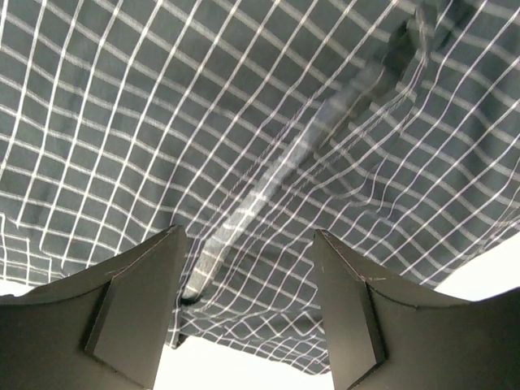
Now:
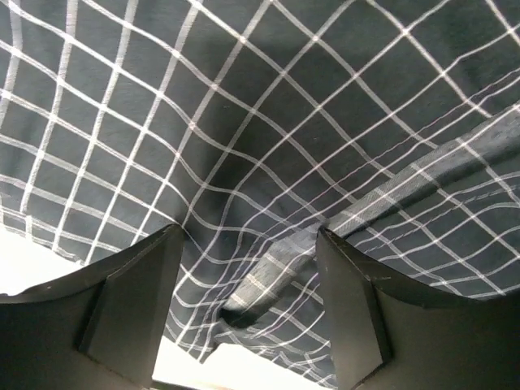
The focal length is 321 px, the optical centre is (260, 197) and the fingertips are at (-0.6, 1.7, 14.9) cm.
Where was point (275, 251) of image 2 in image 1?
[208, 247]
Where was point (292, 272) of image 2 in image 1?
[222, 259]
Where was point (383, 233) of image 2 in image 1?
[266, 219]
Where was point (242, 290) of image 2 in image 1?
[193, 280]
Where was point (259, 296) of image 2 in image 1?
[204, 281]
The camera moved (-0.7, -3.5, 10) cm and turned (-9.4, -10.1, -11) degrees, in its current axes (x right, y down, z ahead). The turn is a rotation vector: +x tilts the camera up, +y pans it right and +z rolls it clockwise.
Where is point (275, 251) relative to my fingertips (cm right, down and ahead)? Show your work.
In image 1: (208, 247)
Lens distortion: small
With the camera's turn undone = (208, 247) rotated by (9.4, 10.1, 11) degrees = (262, 189)
Disparity in y = 189 − 251 = -62 px
Pixels from centre = 189 − 197 = -8 px
Depth = (focal length × move down − pixels from centre × move ahead) ÷ disparity = (321 × (-3.5) − (-8) × 10) ÷ (-62) = (-1123.5 − (-80)) ÷ (-62) = -1043.5 ÷ (-62) = 16.8 cm
Right of the camera = (x − centre x) × depth ÷ focal length = (275 − 260) × 16.8 ÷ 321 = 0.8 cm
Down from the camera = (y − centre y) × depth ÷ focal length = (251 − 197) × 16.8 ÷ 321 = 2.8 cm
Offset = (right, down, depth) − fingertips = (0.8, 2.8, 16.8) − (-0.6, 1.7, 14.9) = (1.4, 1.1, 1.9) cm
Is that point where the fingertips would close? no
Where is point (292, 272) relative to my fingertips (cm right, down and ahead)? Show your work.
In image 1: (222, 259)
Lens distortion: small
With the camera's turn undone = (222, 259) rotated by (9.4, 10.1, 11) degrees = (273, 203)
Disparity in y = 203 − 272 = -69 px
Pixels from centre = 203 − 197 = 6 px
Depth = (focal length × move down − pixels from centre × move ahead) ÷ disparity = (321 × (-3.5) − 6 × 10) ÷ (-69) = (-1123.5 − 60) ÷ (-69) = -1183.5 ÷ (-69) = 17.2 cm
Right of the camera = (x − centre x) × depth ÷ focal length = (292 − 260) × 17.2 ÷ 321 = 1.7 cm
Down from the camera = (y − centre y) × depth ÷ focal length = (272 − 197) × 17.2 ÷ 321 = 4.0 cm
Offset = (right, down, depth) − fingertips = (1.7, 4.0, 17.2) − (-0.6, 1.7, 14.9) = (2.3, 2.3, 2.3) cm
Is that point where the fingertips would close? no
